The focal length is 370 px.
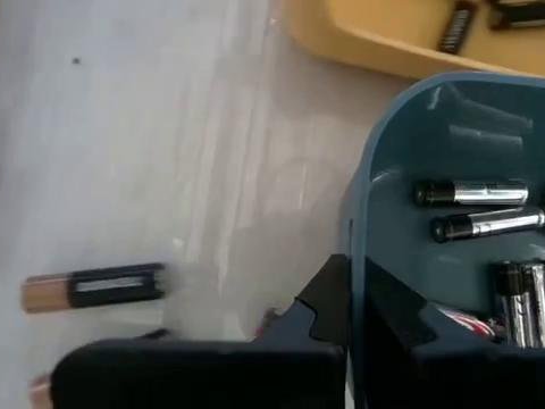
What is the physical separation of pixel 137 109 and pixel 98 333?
0.090m

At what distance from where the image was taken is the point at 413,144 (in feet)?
0.398

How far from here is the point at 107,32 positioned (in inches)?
6.23

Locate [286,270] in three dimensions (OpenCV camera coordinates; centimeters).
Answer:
(0.6, 2.7, 14.7)

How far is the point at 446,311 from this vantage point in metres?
0.131

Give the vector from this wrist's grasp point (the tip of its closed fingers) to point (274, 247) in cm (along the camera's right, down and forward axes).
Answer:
(-1.8, -0.3, 4.0)

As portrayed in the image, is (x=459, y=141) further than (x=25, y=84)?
No

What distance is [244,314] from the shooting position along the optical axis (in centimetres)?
14.6

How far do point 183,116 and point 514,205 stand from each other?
0.136 meters

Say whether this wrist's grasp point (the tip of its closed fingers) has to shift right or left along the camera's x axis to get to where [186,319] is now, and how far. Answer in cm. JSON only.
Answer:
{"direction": "left", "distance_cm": 5.3}

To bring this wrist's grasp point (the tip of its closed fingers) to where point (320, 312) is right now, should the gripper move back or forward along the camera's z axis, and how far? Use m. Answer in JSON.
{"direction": "back", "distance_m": 0.040}

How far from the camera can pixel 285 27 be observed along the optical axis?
15.7 cm

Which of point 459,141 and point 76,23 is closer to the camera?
point 459,141

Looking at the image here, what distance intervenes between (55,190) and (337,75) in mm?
123

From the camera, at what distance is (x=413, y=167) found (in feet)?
0.438

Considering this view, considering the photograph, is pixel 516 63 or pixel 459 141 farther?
pixel 516 63

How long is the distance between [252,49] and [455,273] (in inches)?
4.83

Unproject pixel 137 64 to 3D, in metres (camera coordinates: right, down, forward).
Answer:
(-0.055, -0.058, 0.157)

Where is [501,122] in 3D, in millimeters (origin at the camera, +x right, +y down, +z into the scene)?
(72, -26, 109)

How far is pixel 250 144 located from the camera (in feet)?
0.499

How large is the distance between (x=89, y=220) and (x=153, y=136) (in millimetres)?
42

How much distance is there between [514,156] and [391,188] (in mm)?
45

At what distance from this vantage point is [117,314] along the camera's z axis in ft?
0.482

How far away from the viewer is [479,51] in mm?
149

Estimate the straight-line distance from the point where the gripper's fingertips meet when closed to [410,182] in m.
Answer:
0.052
